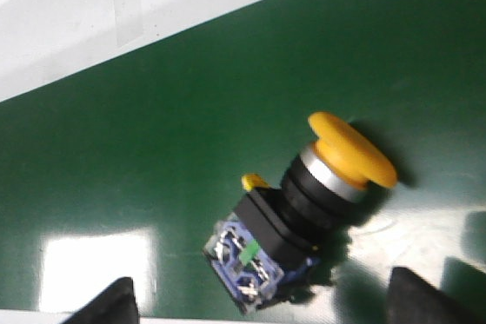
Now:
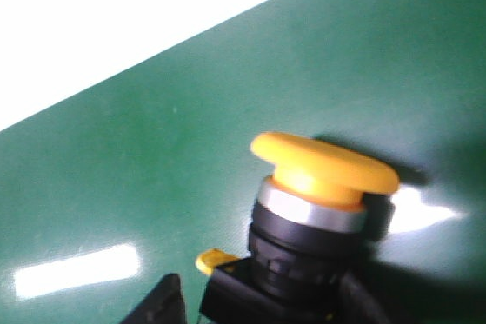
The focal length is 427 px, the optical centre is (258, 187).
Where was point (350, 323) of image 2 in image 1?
on the gripper
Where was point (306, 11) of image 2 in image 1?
out of view
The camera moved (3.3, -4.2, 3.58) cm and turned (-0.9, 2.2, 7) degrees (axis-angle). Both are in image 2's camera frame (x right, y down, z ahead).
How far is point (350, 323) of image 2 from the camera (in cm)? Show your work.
In image 1: it moves with the camera, so can't triangulate
Depth by eye ≈ 10.5 cm
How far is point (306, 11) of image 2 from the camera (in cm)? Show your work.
In image 1: out of view, so can't triangulate
Depth by eye ≈ 13.5 cm
